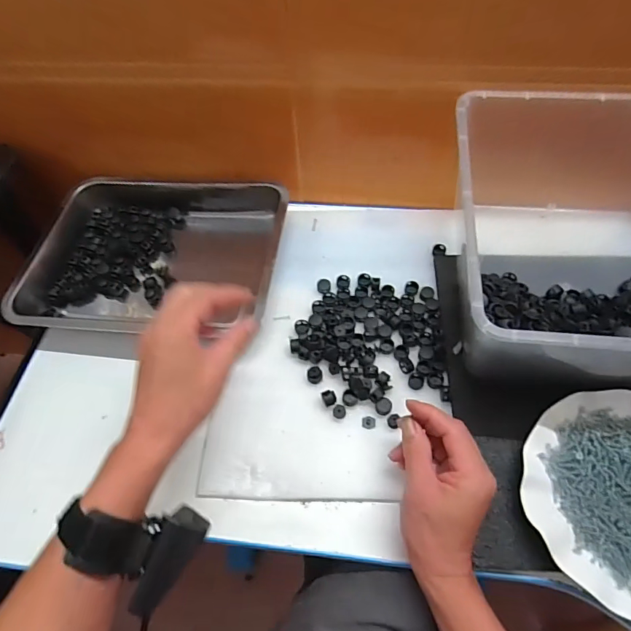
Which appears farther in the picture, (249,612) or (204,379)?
(249,612)

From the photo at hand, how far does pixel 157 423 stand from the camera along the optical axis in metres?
0.319

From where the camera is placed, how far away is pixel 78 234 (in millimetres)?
604

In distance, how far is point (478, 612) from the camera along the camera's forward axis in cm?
33.3

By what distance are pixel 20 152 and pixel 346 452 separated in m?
0.568

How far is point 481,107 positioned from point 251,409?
0.408 meters

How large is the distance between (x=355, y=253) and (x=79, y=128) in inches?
16.19

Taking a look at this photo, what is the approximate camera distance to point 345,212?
61.5 centimetres

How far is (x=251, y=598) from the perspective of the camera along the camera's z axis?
930 mm

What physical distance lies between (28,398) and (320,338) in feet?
1.114

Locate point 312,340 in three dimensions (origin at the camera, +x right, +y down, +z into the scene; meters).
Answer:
(-0.004, 0.028, 0.487)

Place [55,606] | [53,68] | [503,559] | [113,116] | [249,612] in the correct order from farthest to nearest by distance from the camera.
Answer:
[249,612] > [113,116] > [53,68] > [503,559] > [55,606]

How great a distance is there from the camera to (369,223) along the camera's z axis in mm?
599

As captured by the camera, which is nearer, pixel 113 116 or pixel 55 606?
pixel 55 606

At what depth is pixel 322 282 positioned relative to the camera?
21.33 inches

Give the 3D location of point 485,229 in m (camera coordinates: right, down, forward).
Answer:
(0.218, -0.110, 0.566)

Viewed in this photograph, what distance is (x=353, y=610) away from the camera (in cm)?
39.7

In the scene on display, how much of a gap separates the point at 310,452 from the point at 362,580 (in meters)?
0.123

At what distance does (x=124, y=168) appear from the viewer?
0.646 metres

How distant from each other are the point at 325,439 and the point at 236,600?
2.285ft

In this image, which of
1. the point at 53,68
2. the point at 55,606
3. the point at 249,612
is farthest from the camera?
the point at 249,612

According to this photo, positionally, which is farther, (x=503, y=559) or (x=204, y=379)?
(x=503, y=559)

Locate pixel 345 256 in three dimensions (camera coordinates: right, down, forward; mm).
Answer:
(38, -77, 572)
